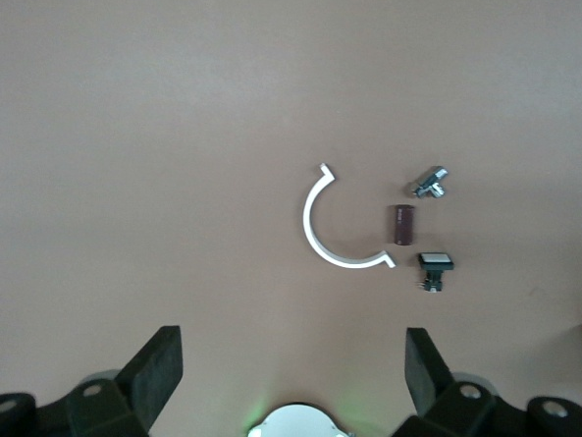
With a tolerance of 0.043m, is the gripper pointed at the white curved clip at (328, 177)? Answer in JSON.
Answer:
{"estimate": false}
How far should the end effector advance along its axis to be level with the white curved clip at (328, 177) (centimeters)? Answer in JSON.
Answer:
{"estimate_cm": 43.5}
